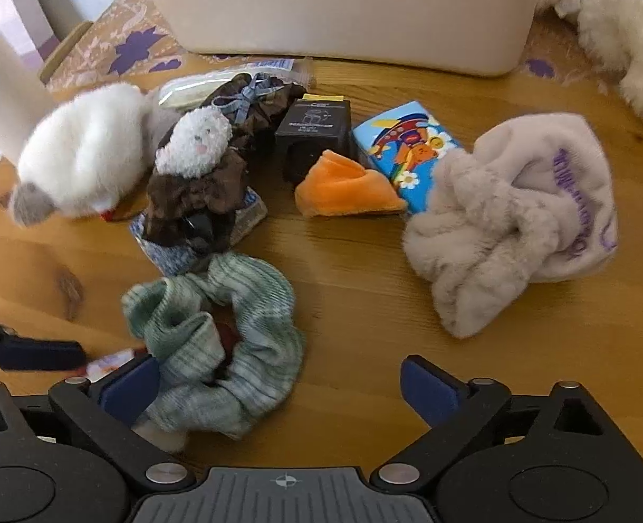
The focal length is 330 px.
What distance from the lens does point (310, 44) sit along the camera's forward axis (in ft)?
0.654

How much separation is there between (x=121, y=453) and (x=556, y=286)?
221mm

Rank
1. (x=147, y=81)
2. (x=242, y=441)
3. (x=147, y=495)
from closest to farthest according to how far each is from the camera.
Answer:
(x=147, y=495)
(x=242, y=441)
(x=147, y=81)

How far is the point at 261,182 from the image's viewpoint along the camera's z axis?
18.2 centimetres

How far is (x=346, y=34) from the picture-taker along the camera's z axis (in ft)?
0.613

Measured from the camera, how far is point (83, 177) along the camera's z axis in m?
0.145

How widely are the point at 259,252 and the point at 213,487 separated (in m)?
0.129

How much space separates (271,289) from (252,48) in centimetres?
19.0

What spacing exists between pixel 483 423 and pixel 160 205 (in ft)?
0.471

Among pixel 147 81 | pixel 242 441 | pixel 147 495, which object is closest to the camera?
pixel 147 495

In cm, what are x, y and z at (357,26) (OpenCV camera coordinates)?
(2.9, -15.9, 17.9)

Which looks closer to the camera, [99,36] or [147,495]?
[147,495]

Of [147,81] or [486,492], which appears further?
[147,81]

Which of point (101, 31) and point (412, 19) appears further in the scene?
point (101, 31)

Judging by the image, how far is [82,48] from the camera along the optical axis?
0.248 m

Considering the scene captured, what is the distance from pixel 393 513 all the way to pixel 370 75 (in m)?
0.247

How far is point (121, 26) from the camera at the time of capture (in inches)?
10.20

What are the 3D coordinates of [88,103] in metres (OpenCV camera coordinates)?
(-0.141, -0.098, 0.145)

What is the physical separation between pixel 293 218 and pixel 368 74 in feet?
0.432

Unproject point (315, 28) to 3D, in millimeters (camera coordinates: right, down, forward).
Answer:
(0, -161, 186)

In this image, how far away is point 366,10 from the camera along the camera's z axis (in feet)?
0.543

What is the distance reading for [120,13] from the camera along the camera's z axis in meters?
0.273

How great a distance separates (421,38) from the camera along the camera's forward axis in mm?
179
